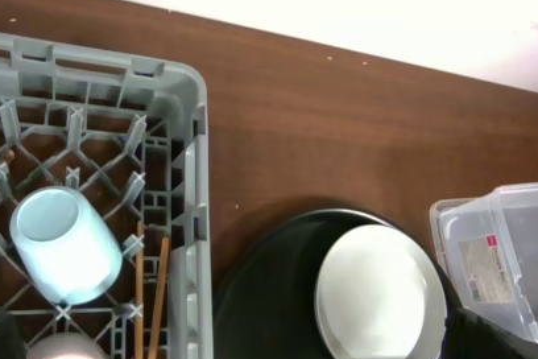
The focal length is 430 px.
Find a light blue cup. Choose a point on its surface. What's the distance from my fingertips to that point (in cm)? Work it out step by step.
Where the fingertips would meet: pixel (231, 336), depth ≈ 9.5 cm
Light blue cup: pixel (63, 238), depth ≈ 30.2 cm
Forward = object depth − fingertip depth = 30.2 − 9.5 = 20.7 cm
Right of the fingertips ≈ -12.0 cm
Down from the fingertips ≈ 0.4 cm
Distance = √(forward² + right² + down²) = √(20.7² + (-12.0)² + 0.4²) = 23.9 cm
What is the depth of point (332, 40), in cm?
62.1
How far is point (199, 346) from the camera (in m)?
0.336
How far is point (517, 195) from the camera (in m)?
0.540
